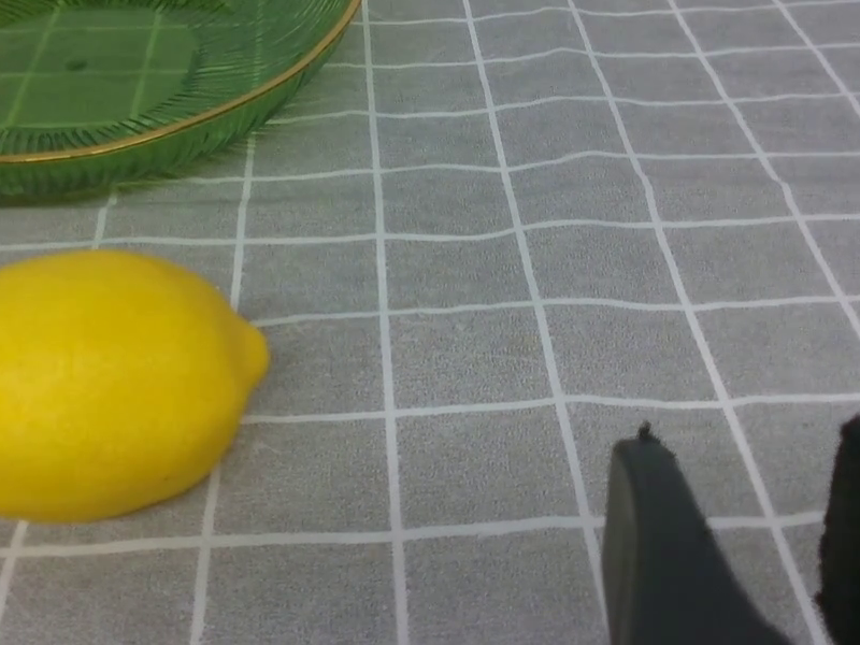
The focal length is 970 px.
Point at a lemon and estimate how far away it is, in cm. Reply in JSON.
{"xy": [67, 383], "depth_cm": 21.6}
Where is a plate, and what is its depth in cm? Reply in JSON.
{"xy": [47, 33], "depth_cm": 43.8}
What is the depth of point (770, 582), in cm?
23.2
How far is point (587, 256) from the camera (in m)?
0.32
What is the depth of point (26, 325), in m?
0.22
